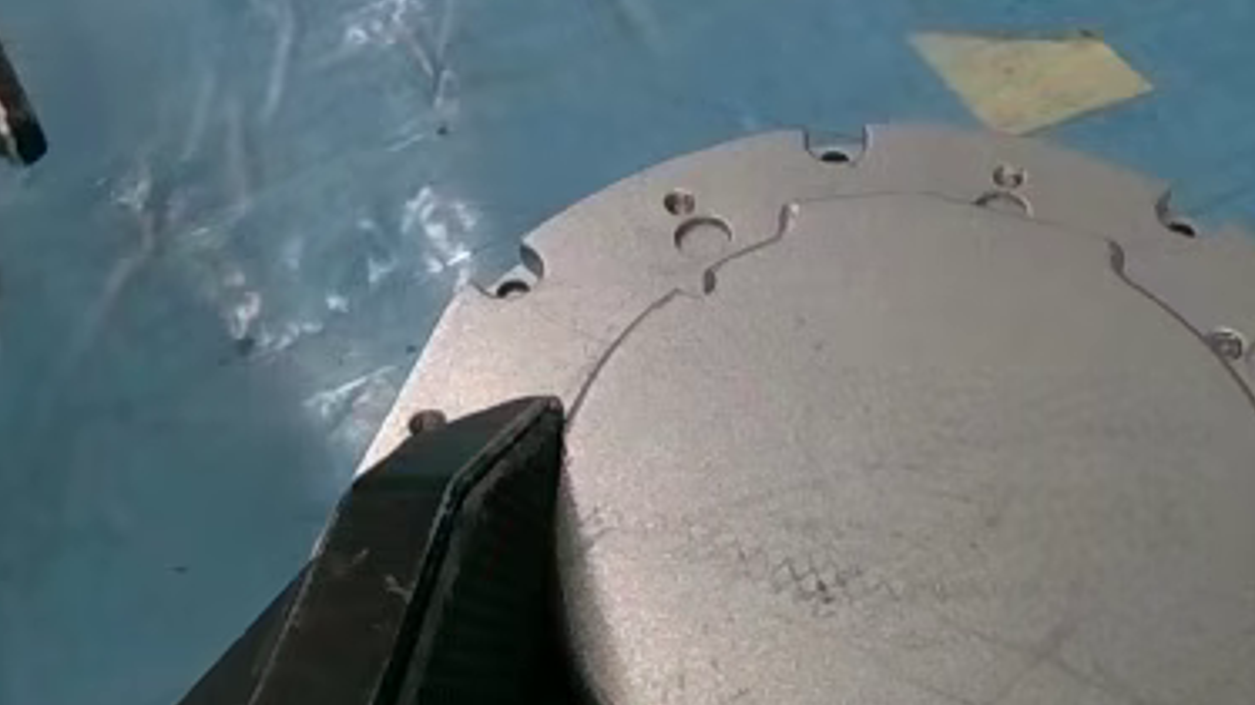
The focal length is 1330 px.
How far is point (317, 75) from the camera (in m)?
0.215
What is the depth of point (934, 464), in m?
0.096
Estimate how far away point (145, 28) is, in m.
0.230
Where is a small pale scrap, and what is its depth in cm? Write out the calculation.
Location: (1025, 85)
Edge pixels: (947, 82), (1145, 82)
Apparent size = 1145 - 947 = 198 px
Physical size ≈ 2.9 cm
Distance = focal length * physical size / apparent size = 1330 * 2.9 / 198 = 19.5 cm
